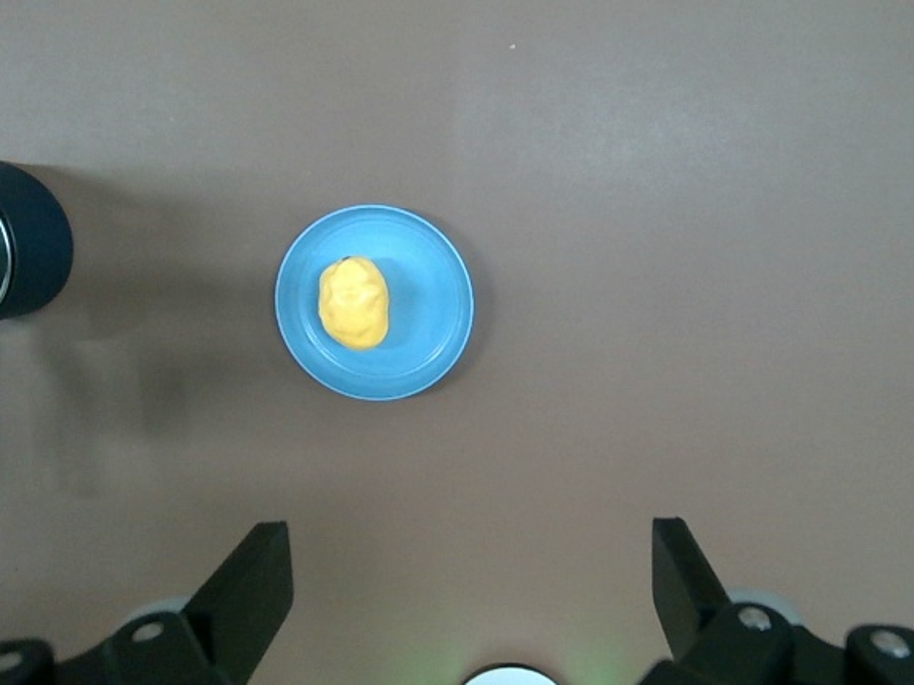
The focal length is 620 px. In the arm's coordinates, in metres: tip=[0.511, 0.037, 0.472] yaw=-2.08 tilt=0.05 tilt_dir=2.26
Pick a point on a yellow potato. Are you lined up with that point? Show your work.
Yellow potato: pixel (352, 286)
Where the gripper would land: (506, 287)
Offset right in the picture: about -0.144 m
Offset up in the picture: about 0.010 m
Picture right, in the arm's axes = (cos(yaw), sin(yaw)) = (cos(-2.08), sin(-2.08)) = (-0.487, -0.873)
Picture up, in the arm's axes = (-sin(yaw), cos(yaw)) = (0.873, -0.487)
Move = offset right * picture right + offset up * picture up = -0.144 * (-0.487, -0.873) + 0.010 * (0.873, -0.487) = (0.079, 0.121) m
Goal = tip + move = (0.511, 0.037) + (0.079, 0.121) = (0.590, 0.158) m
Length of the move = sqrt(0.079^2 + 0.121^2) = 0.145 m
Lined up (within 0.02 m)? 0.145 >= 0.02, so no
